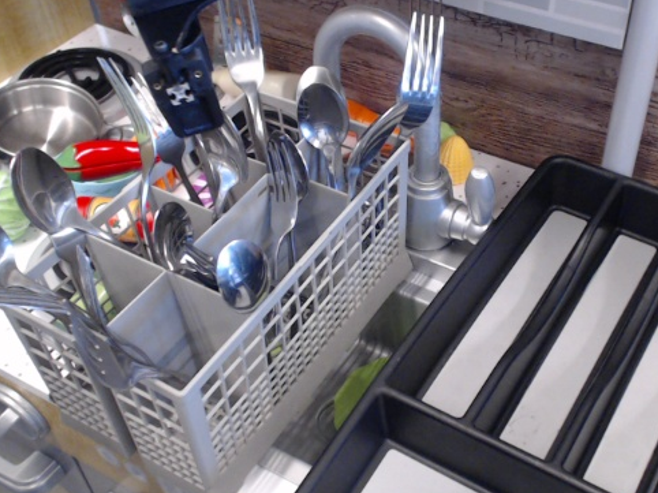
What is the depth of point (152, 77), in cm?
39.5
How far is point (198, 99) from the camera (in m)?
0.422
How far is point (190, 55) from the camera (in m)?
0.399
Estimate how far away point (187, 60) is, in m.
0.396
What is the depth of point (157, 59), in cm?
37.8
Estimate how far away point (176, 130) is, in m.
0.426
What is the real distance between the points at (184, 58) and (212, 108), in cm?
3.2
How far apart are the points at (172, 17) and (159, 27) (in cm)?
0.9
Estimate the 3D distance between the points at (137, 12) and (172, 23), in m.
0.021
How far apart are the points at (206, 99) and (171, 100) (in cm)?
2.2
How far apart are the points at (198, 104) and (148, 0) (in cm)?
5.5
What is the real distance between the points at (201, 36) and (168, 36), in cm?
8.1
